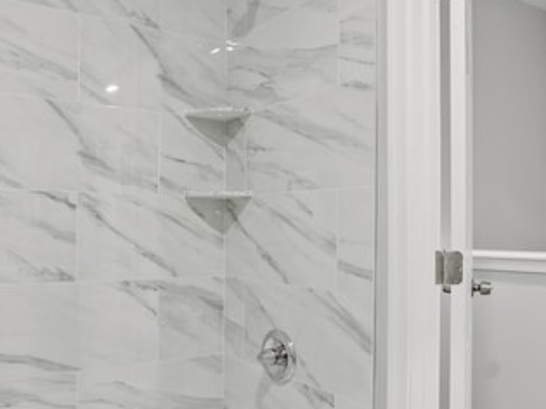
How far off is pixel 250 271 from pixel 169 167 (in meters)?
0.50

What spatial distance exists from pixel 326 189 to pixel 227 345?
81cm

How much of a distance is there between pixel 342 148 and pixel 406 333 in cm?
57

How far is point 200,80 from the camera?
85.3 inches

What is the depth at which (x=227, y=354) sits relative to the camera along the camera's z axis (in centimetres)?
215

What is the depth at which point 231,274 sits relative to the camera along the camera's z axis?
7.08 feet

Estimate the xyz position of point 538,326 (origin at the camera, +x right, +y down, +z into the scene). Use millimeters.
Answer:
(1204, 574, 2694)

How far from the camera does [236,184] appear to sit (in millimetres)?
2161

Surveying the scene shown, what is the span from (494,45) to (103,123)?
255 cm

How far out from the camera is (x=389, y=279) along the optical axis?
1.55 m

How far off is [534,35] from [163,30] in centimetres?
272

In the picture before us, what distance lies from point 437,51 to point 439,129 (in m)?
0.21

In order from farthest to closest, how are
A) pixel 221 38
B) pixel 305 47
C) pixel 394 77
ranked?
1. pixel 221 38
2. pixel 305 47
3. pixel 394 77

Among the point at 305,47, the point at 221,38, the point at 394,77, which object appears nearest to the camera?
the point at 394,77

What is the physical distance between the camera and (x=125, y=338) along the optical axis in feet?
6.29

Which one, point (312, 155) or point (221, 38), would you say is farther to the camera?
point (221, 38)

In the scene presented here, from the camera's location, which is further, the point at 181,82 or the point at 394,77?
the point at 181,82

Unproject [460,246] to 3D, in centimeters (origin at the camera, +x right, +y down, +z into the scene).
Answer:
(49, 12, 155)

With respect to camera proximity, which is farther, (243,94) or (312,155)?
(243,94)

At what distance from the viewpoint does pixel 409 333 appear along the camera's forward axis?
151 cm

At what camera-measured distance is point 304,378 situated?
5.89ft

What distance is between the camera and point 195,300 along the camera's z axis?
211 centimetres

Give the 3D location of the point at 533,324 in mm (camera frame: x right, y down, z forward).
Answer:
(1190, 570, 2712)
